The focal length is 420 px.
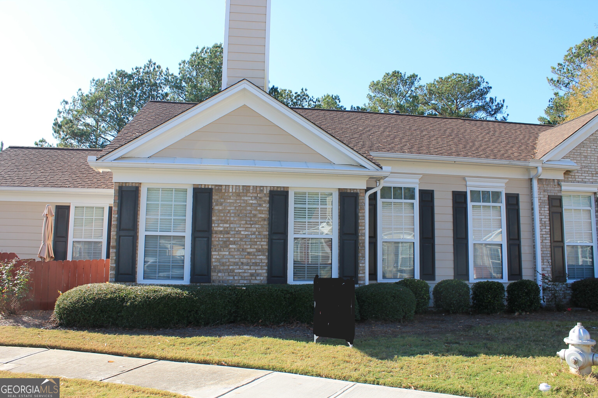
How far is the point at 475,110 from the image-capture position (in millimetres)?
38438

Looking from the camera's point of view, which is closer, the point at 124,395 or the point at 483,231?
the point at 124,395

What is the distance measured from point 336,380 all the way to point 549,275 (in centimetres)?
895

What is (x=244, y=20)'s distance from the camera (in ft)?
37.4

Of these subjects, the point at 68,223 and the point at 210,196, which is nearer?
the point at 210,196

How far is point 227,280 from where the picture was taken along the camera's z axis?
9055 millimetres

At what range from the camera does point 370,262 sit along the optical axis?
10.9 m

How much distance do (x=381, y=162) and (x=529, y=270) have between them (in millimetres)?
5122

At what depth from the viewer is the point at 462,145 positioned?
1233cm

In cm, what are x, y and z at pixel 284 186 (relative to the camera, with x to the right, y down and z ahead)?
(-33, -29, 946)

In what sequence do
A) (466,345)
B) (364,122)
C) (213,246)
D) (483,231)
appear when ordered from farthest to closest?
(364,122), (483,231), (213,246), (466,345)

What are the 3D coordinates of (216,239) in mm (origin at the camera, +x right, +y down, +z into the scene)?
(-1796, 880, 9156)

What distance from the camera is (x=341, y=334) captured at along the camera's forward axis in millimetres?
6977

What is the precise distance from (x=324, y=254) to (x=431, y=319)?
2.90m

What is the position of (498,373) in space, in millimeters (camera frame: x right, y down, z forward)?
(2651, 2318, 5551)

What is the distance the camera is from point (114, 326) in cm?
798

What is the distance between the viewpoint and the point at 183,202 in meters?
9.27

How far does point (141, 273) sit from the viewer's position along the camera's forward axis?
8938 millimetres

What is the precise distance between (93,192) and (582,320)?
12883 mm

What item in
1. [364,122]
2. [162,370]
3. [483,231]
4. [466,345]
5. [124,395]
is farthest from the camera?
[364,122]

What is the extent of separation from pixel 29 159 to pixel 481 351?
47.0 feet

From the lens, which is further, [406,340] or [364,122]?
[364,122]

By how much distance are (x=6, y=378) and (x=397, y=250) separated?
8722 millimetres
